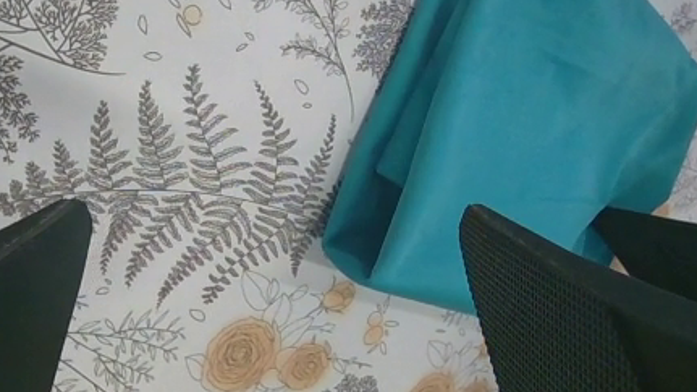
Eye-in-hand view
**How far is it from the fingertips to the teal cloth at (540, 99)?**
21.8 centimetres.

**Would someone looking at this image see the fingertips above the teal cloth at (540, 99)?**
No.

